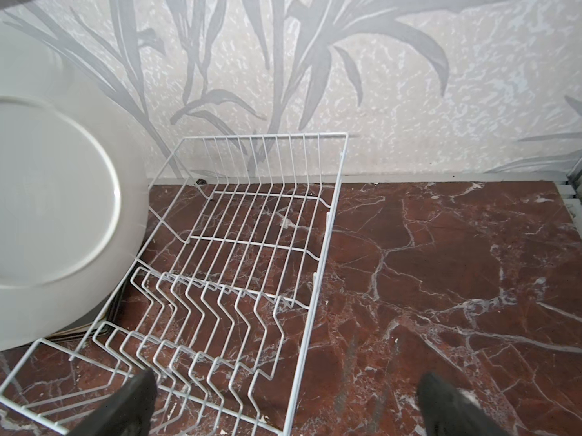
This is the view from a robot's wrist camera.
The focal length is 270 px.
Lining my fingers up with the dish rack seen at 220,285 takes a sideways move of 101 millimeters left.
The end effector points straight at the round white plate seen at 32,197 after shifting 162 millimeters left and 28 millimeters up.
To be level with the dish rack, the gripper must still advance 299 millimeters.
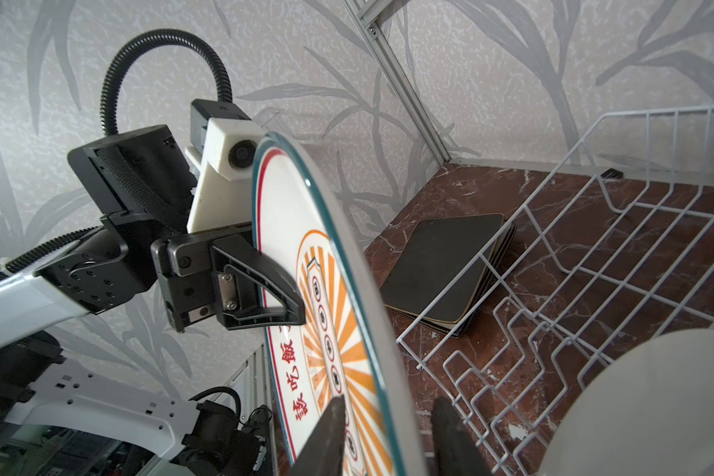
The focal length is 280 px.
Lining my fingers up with the round plate seen at 336,356 takes a sideways move of 21 millimeters left.
To be level with the round plate seen at 336,356, the gripper must still advance 34 millimeters.
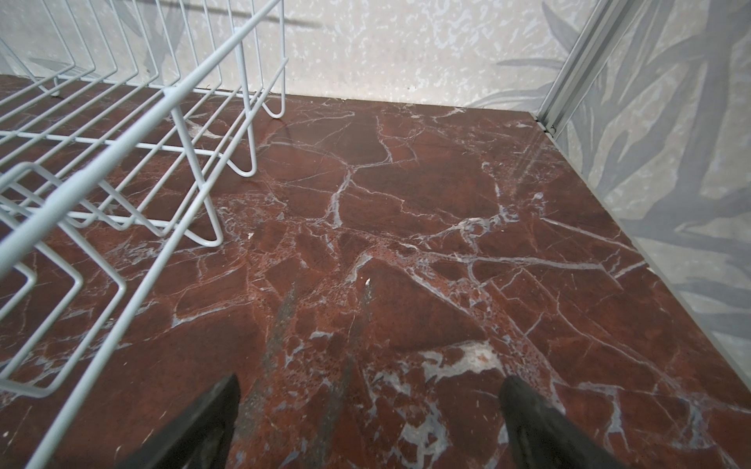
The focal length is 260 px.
Lining my fingers up with the dish rack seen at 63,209 takes a sideways move of 83 millimeters left.
To be level with the dish rack, the gripper must still advance 8 millimeters.
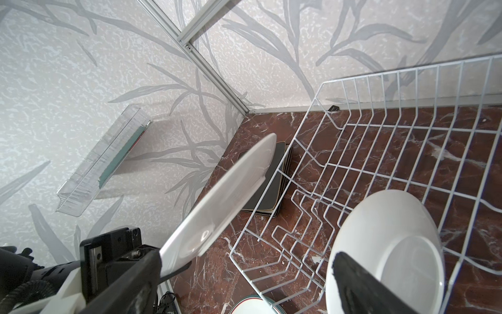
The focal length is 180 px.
Lining my fingers up with the round white plate seen at 387,236 takes a sideways move of 156 millimeters right.
To be level with the dish rack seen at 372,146, the gripper must still advance 305 millimeters.
